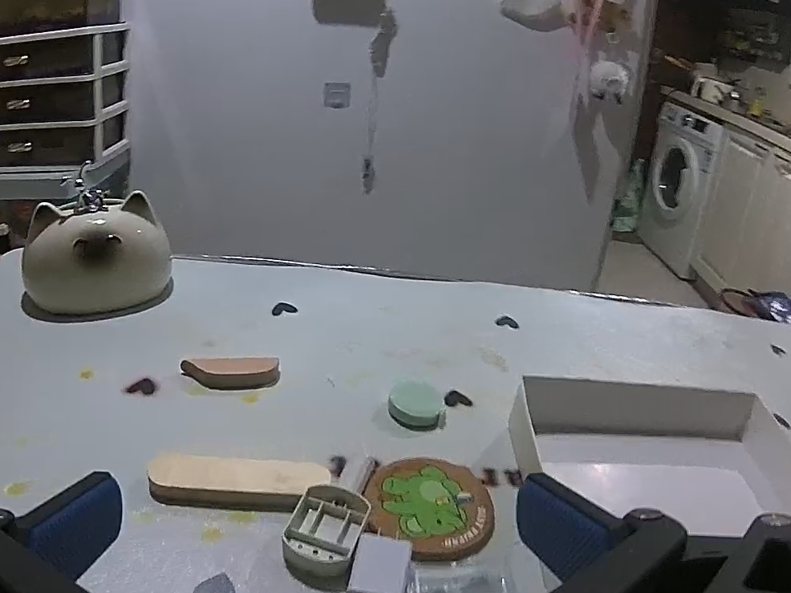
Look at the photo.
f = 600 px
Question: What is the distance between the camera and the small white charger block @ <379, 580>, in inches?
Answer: around 13.6 inches

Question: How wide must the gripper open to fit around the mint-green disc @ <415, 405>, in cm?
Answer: around 5.1 centimeters

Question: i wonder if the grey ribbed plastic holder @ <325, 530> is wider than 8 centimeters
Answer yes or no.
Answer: no

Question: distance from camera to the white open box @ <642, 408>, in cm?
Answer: around 49.2 centimeters

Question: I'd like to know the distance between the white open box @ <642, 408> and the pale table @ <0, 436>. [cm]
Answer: around 57.0 centimeters

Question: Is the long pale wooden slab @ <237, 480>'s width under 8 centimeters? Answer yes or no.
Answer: yes

